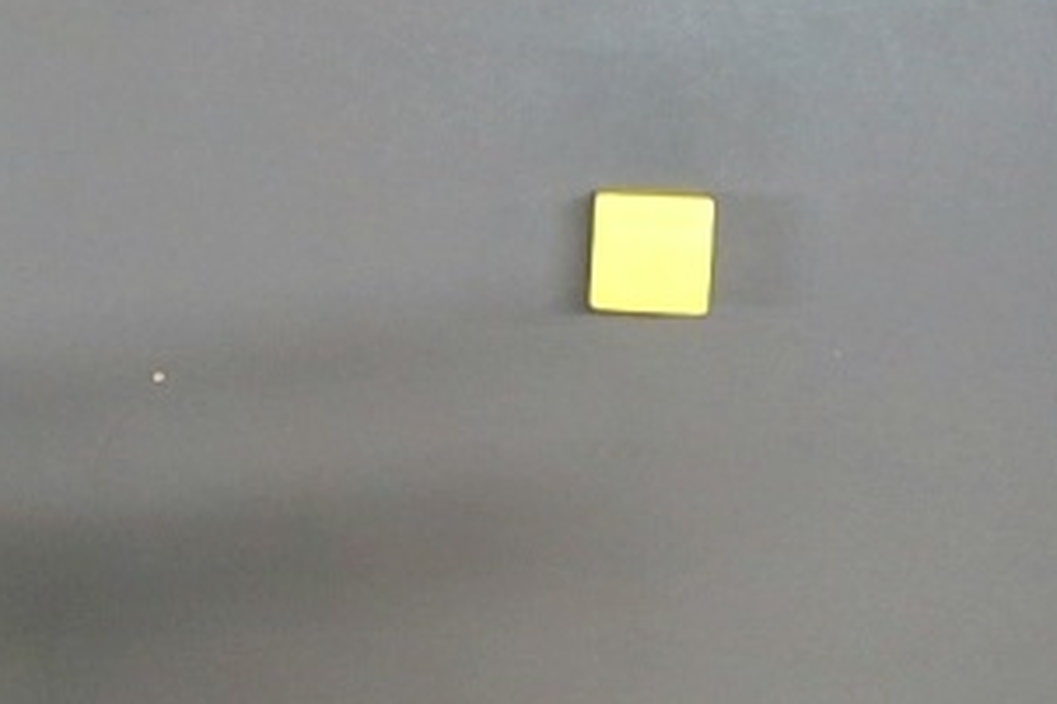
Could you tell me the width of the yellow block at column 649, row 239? 1.9 inches
